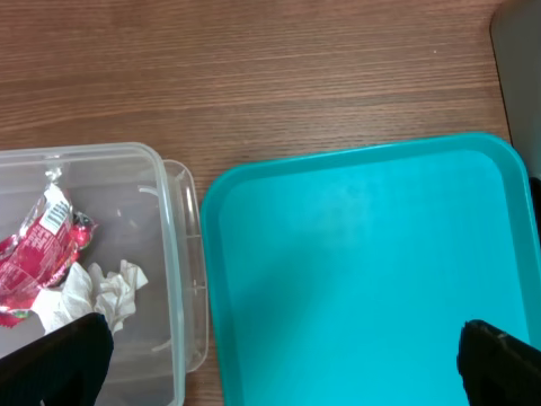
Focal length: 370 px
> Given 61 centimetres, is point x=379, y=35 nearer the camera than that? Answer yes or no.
yes
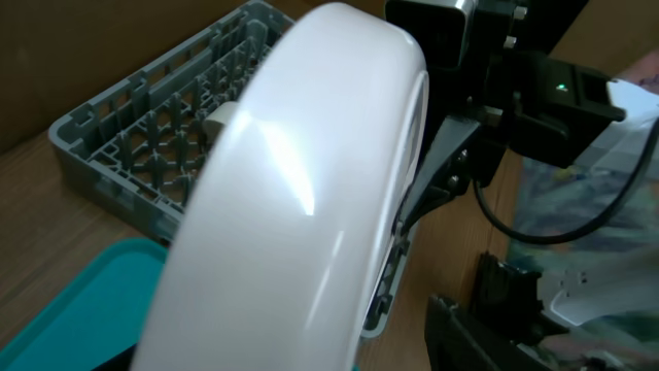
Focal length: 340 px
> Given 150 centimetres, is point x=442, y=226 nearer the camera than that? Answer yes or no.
yes
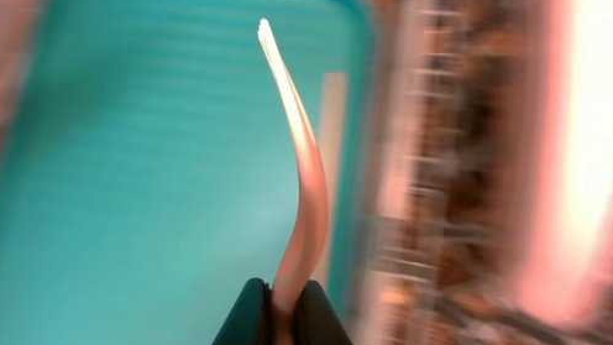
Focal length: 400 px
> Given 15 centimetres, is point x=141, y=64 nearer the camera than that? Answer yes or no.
no
